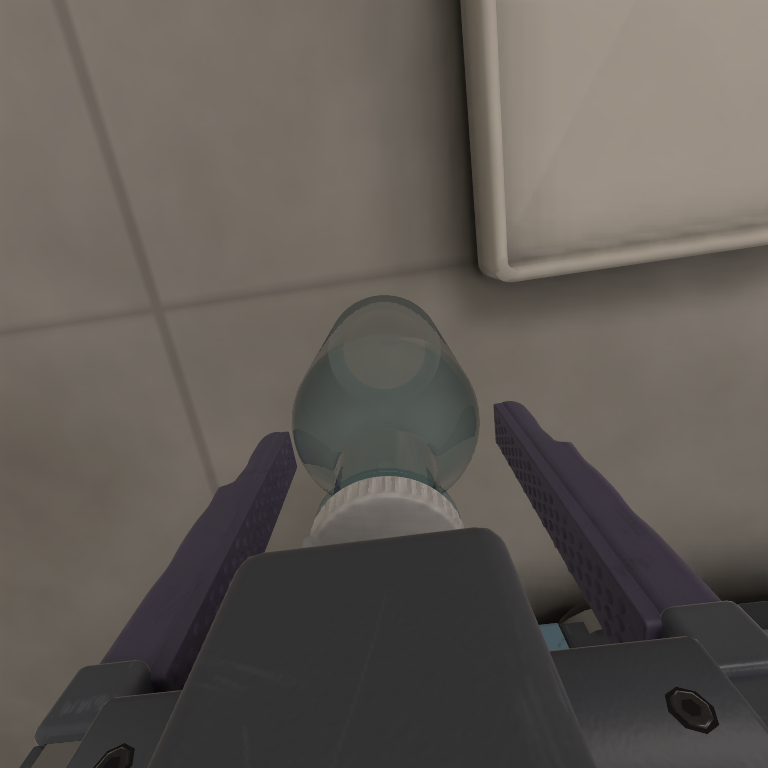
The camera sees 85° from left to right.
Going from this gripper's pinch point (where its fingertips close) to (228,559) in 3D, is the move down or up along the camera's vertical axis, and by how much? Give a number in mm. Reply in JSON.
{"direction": "down", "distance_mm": 21}

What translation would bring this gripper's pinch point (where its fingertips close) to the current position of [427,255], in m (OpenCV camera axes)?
(0.024, -0.103, 0.098)

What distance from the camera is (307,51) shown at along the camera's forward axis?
9.06 inches

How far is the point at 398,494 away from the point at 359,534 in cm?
1.3

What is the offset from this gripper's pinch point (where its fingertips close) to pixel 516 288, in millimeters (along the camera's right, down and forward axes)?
(83, -83, 105)

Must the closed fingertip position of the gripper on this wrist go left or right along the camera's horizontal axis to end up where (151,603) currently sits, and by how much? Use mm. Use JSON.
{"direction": "left", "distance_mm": 52}

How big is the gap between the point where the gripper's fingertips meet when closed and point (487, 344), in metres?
0.143

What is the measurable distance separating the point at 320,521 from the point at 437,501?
0.027 metres

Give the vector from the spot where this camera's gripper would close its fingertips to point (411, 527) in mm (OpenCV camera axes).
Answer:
(3, 11, -75)

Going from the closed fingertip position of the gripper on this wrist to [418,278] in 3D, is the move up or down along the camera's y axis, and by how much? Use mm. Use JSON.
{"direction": "up", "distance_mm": 89}

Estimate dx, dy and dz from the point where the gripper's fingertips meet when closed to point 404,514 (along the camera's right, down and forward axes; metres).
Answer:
(0.001, 0.008, -0.076)

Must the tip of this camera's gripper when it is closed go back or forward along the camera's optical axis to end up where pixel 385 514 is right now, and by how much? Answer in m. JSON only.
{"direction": "back", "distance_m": 0.076}

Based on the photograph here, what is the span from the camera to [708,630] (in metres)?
0.064

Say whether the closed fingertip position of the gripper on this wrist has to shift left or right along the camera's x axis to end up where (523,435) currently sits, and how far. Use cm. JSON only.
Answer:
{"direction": "right", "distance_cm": 4.2}

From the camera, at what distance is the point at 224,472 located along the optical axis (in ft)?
1.036

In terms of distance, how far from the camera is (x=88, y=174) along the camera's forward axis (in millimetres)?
250

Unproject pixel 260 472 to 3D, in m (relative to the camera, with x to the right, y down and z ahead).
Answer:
(-0.040, 0.029, 0.136)

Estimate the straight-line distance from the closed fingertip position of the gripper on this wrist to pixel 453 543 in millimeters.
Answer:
122

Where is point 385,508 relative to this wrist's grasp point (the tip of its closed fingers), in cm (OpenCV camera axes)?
(-0.3, 0.6, -7.6)
